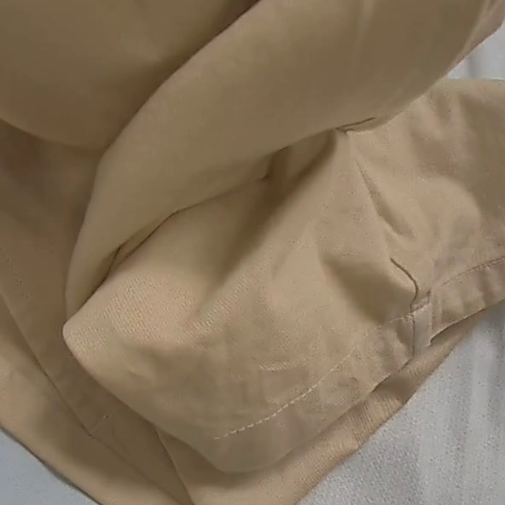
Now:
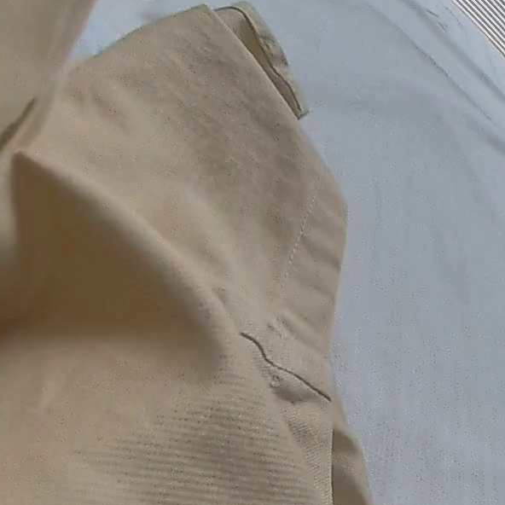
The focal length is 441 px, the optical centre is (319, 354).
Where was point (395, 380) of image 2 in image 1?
out of view
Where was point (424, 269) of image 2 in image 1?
out of view
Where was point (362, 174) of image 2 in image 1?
out of view
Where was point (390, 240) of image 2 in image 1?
out of view
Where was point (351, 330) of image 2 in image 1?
out of view
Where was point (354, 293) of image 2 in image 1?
out of view
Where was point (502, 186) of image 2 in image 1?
out of view
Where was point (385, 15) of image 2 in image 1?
out of view
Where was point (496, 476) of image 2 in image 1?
out of view
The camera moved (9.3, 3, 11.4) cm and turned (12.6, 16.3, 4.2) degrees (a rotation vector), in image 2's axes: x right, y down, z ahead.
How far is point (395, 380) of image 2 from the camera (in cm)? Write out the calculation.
In image 1: out of view, so can't triangulate
Depth by eye ≈ 21.0 cm
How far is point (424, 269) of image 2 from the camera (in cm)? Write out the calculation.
In image 1: out of view, so can't triangulate
Depth by eye ≈ 26.3 cm
